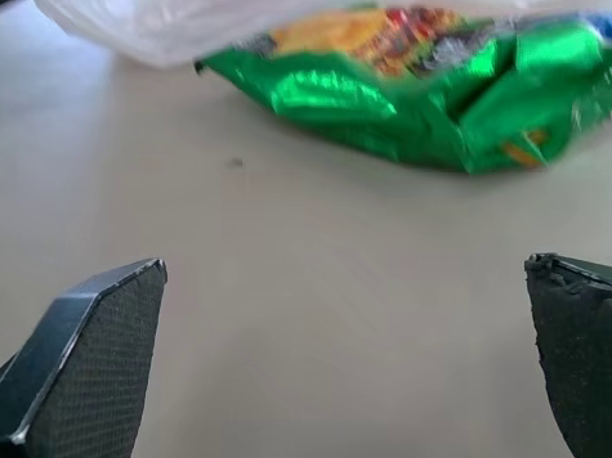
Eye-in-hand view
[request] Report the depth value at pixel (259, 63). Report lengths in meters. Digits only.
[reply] 0.233
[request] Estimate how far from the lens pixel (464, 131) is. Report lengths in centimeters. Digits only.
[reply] 17.9
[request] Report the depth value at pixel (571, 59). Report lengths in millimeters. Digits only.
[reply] 175
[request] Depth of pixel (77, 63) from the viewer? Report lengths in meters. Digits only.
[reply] 0.316
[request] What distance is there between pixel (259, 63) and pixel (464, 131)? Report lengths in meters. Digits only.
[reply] 0.103
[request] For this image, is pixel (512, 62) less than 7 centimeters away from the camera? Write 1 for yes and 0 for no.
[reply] 0
